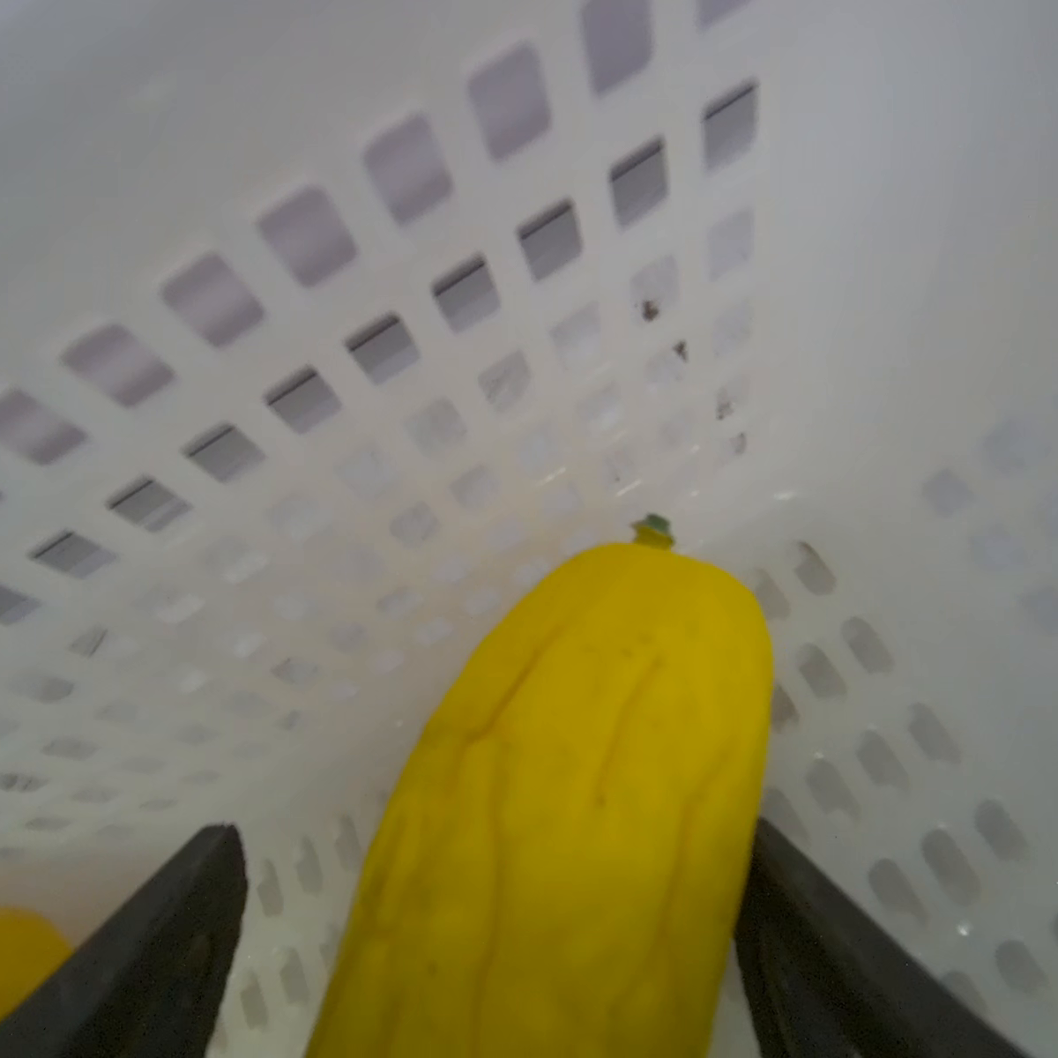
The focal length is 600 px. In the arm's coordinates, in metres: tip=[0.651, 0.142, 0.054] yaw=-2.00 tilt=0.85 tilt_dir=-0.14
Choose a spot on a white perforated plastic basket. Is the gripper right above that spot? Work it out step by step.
White perforated plastic basket: at (179, 336)
Spot straight below the gripper: (471, 851)
Gap right in the image ≈ -0.012 m
Gap up in the image ≈ 0.053 m
Image right, in the arm's axes = (cos(yaw), sin(yaw)) = (cos(-2.00), sin(-2.00)) = (-0.416, -0.909)
Image up, in the arm's axes = (-sin(yaw), cos(yaw)) = (0.909, -0.416)
Move = gap right · image right + gap up · image up = -0.012 · (-0.416, -0.909) + 0.053 · (0.909, -0.416) = (0.053, -0.011) m
Goal = tip + move = (0.651, 0.142) + (0.053, -0.011) = (0.704, 0.131) m
Length of the move = √(0.053² + (-0.011)²) = 0.054 m
Lined up (within 0.02 m)? 0.054 ≥ 0.02, so no
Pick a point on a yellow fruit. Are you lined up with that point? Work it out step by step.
Yellow fruit: at (555, 865)
Spot straight below the gripper: (471, 851)
Gap right in the image ≈ 0.018 m
Gap up in the image ≈ 0.003 m
Image right, in the arm's axes = (cos(yaw), sin(yaw)) = (cos(-2.00), sin(-2.00)) = (-0.416, -0.909)
Image up, in the arm's axes = (-sin(yaw), cos(yaw)) = (0.909, -0.416)
Move = gap right · image right + gap up · image up = 0.018 · (-0.416, -0.909) + 0.003 · (0.909, -0.416) = (-0.005, -0.018) m
Goal = tip + move = (0.651, 0.142) + (-0.005, -0.018) = (0.646, 0.124) m
Length of the move = √((-0.005)² + (-0.018)²) = 0.019 m
Lined up (within 0.02 m)? 0.019 < 0.02, so yes
